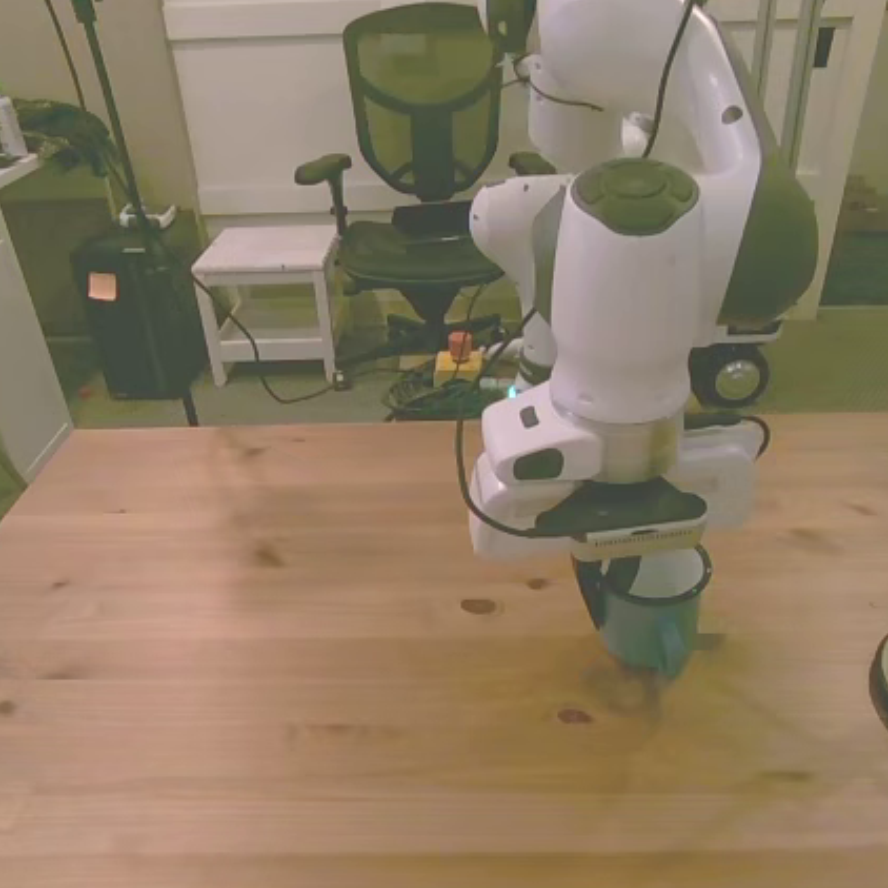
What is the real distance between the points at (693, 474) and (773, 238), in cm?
15.6
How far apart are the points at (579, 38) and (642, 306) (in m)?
0.293
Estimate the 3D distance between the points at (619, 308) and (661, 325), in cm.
2.6
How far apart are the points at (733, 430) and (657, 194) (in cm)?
18.5
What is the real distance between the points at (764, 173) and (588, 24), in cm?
18.9
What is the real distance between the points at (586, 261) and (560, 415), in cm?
10.6
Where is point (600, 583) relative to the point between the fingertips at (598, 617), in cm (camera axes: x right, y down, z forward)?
-0.6, -3.2, -3.9
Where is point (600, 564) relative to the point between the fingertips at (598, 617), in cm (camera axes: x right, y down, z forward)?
-0.8, -4.7, -5.2
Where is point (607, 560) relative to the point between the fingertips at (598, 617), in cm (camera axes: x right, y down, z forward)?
-0.4, -5.1, -5.4
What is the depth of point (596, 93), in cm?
64.9
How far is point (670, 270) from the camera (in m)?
0.438
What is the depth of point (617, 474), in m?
0.519
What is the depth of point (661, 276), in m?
0.439
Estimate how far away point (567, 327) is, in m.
0.478
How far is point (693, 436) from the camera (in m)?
0.556
